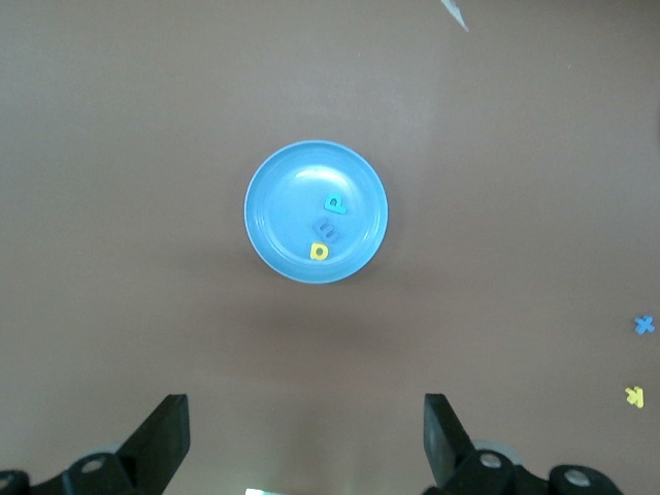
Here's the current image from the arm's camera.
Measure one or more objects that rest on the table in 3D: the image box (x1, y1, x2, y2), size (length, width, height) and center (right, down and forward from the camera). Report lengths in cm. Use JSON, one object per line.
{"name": "blue plate", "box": [244, 140, 388, 284], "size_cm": [19.2, 19.1, 2.3], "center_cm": [-2.0, -4.9, 56.4]}

